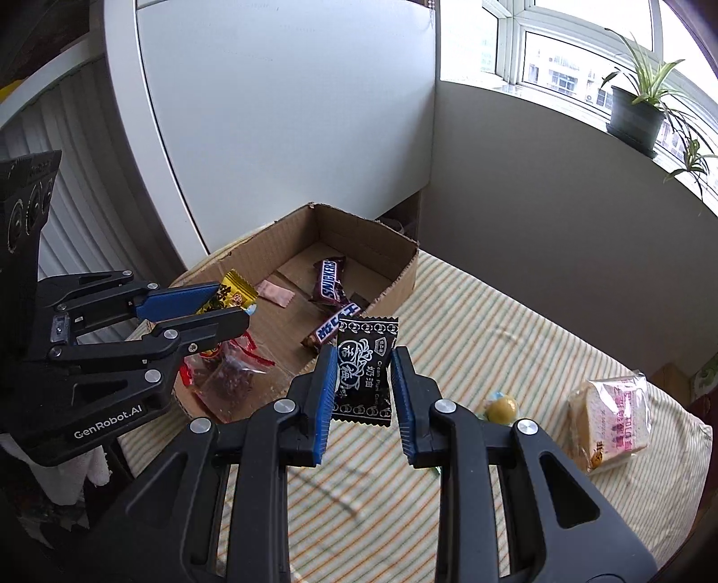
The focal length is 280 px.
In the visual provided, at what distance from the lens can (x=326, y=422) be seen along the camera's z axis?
0.08 metres

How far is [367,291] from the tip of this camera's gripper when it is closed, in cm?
18.6

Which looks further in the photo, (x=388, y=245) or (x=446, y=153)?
(x=446, y=153)

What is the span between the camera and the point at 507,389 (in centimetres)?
22.5

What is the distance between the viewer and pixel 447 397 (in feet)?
0.75

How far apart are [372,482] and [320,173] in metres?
0.45

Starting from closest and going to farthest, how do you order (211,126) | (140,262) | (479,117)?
(211,126) < (140,262) < (479,117)

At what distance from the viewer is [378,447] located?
0.656ft

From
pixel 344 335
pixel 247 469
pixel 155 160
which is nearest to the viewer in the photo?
pixel 247 469

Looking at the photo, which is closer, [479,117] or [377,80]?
[377,80]

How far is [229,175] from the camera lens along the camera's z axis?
32.7 cm

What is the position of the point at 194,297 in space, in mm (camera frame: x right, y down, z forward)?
(-98, 8, 142)

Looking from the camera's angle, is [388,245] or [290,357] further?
[388,245]

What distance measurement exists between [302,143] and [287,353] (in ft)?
1.05

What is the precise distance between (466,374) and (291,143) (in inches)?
15.34

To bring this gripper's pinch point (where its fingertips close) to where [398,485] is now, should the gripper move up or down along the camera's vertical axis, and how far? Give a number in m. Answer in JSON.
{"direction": "down", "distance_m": 0.123}

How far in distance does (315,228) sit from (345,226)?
0.171 ft

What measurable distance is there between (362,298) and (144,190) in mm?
287

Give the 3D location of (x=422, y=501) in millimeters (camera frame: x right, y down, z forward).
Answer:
(48, 171, 164)

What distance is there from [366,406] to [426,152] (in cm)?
71.4

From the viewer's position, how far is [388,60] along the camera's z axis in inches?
16.09

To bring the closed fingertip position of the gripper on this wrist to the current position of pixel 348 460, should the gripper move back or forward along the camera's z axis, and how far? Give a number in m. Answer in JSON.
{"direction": "forward", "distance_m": 0.063}

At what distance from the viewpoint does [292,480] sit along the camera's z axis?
7.03 inches

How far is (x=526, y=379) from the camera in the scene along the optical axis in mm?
229

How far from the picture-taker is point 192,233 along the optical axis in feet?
1.05

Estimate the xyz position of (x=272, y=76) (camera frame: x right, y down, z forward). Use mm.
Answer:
(-120, -284, 287)

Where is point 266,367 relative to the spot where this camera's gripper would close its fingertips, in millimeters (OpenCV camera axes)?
(-82, 36, 94)
